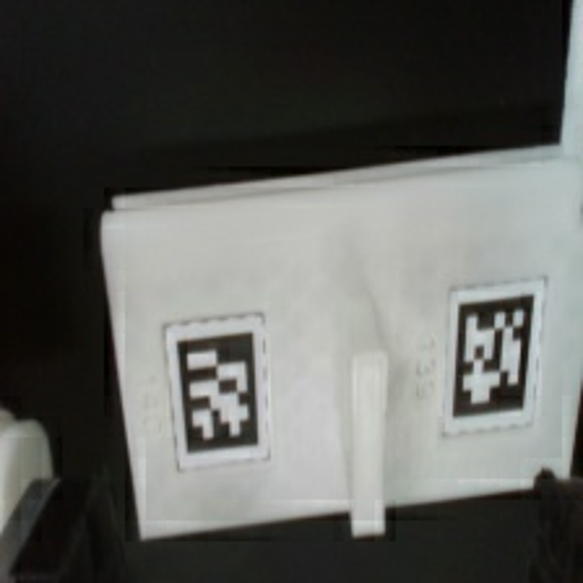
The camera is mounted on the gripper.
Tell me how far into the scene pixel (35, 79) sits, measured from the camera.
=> 0.104 m
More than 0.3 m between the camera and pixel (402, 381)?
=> no
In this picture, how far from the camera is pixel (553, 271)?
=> 0.107 m
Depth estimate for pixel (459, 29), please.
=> 0.106 m
